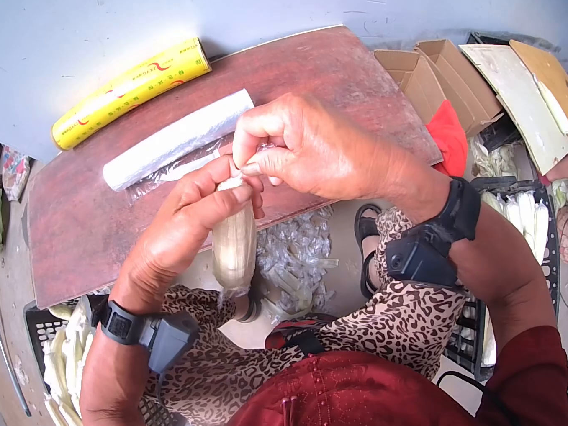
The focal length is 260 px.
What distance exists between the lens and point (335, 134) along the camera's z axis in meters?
0.151

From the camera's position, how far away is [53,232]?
436 mm

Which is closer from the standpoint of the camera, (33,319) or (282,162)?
(282,162)

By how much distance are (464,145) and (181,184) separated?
547 mm

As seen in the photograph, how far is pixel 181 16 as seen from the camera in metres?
0.392

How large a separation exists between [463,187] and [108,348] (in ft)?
1.086

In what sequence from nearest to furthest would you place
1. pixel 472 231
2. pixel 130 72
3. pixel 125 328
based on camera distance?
pixel 472 231 → pixel 125 328 → pixel 130 72

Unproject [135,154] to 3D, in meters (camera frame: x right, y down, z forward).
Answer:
(-0.256, -0.108, 0.389)

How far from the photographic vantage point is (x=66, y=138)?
1.364 feet

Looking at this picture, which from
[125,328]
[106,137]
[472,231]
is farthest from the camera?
[106,137]

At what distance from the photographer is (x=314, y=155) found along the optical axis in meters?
0.156

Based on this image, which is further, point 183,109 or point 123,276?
point 183,109

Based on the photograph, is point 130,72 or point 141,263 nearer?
point 141,263

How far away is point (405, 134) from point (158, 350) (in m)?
0.496

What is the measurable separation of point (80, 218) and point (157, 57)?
383mm

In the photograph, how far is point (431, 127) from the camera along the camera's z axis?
51.9cm

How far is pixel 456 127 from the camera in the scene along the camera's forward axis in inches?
17.67

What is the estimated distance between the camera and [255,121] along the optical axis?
0.166 m

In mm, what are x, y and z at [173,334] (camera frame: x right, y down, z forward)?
(-96, 107, 194)

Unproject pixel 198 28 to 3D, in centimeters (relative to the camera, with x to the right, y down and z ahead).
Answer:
(-17.2, -41.0, 43.4)

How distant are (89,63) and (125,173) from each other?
0.282 metres

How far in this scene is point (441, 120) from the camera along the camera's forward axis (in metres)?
0.493

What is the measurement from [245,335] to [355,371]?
1.474 ft
